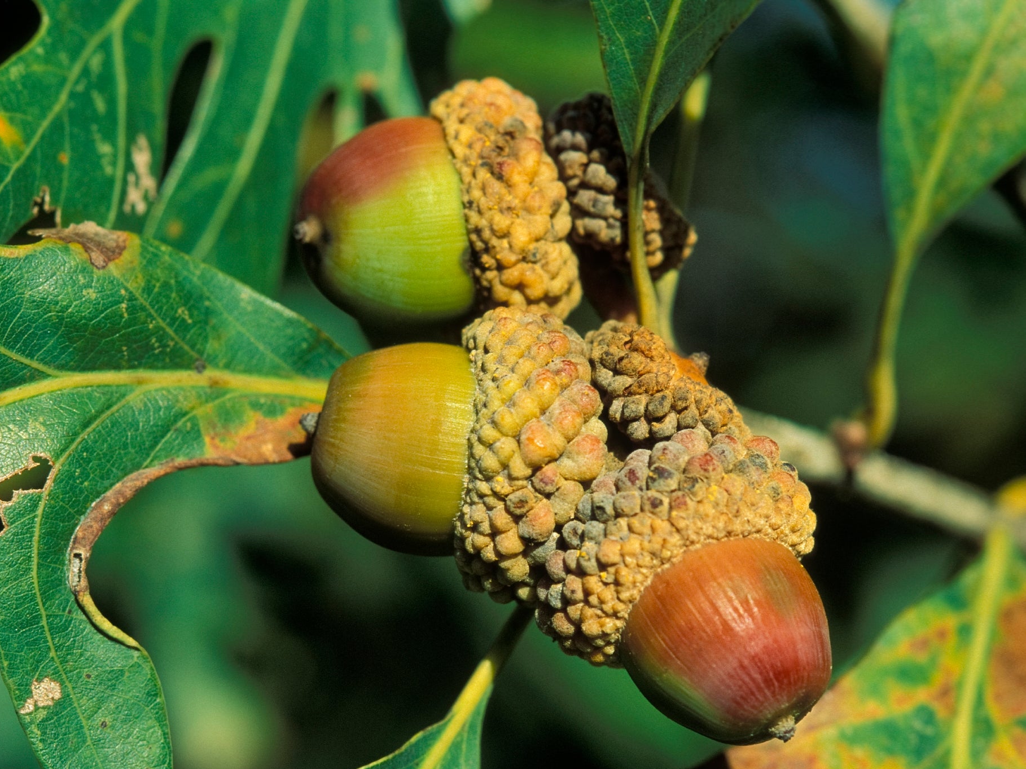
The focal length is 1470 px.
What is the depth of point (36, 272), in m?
0.11
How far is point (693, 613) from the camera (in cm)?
10.0
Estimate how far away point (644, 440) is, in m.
0.11
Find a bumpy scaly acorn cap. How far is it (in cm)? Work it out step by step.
Location: (525, 448)
Edge pixels: (504, 602), (540, 315)
Size in the image = √((540 − 504)² + (602 − 315)²) = 289 px
True size ≈ 2.1 cm
Distance from the camera = focal length × true size ÷ size in the image = 1470 × 2.1 ÷ 289 = 10.7 cm
